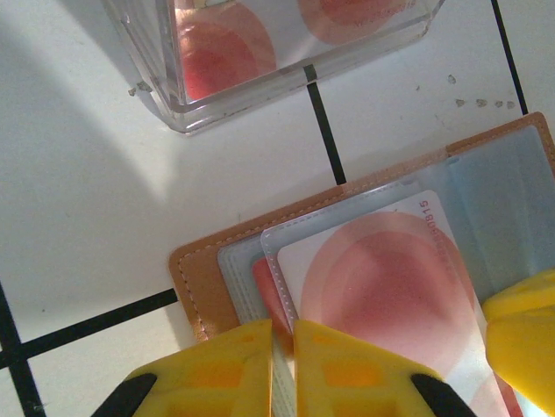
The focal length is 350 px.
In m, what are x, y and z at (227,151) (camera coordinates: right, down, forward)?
(-0.015, -0.017, 0.103)

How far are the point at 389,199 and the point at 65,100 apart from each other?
0.098 m

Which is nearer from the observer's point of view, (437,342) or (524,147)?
(437,342)

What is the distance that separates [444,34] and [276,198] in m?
0.099

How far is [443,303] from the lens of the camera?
0.352 ft

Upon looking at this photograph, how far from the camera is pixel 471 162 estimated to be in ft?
0.422

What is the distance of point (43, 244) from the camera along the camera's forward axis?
8.5 centimetres

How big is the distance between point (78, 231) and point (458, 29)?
15.6 centimetres

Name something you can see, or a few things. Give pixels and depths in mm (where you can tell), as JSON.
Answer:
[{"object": "card holder", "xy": [192, 277], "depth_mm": 95}, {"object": "hard clear box", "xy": [287, 42]}]

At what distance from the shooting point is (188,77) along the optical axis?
0.084 metres

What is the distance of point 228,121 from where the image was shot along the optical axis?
0.104m

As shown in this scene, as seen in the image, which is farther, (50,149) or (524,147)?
(524,147)

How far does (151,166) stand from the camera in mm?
95

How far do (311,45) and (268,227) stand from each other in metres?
0.056

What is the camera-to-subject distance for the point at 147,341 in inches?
3.61

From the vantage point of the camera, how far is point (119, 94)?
0.094 meters

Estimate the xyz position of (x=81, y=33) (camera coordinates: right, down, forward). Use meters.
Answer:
(-0.052, -0.047, 0.092)

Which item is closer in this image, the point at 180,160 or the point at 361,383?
the point at 361,383
